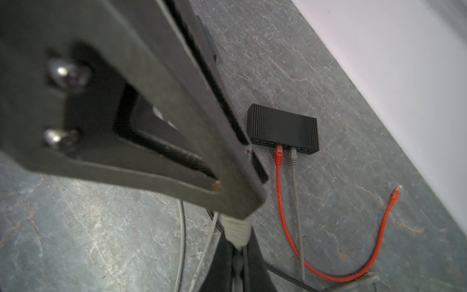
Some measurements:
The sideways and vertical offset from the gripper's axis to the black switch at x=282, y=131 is 91 millimetres right and 37 millimetres down.
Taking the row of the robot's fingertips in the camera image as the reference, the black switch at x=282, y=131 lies above it.
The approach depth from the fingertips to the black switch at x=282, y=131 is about 218 millimetres.
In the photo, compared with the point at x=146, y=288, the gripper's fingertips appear higher.
